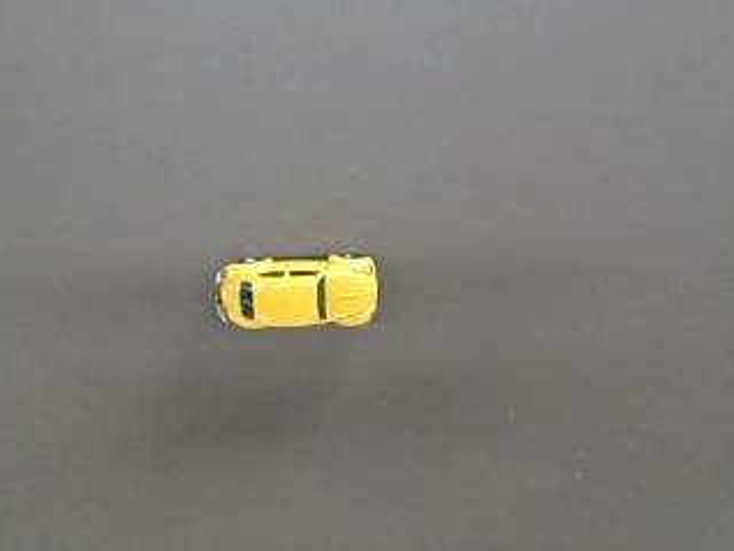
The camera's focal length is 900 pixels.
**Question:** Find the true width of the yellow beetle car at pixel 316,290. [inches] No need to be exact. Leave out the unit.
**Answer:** 2

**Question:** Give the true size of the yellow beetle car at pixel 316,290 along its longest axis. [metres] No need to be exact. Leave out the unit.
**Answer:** 0.11

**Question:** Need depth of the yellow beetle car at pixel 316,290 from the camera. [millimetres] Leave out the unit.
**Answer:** 590

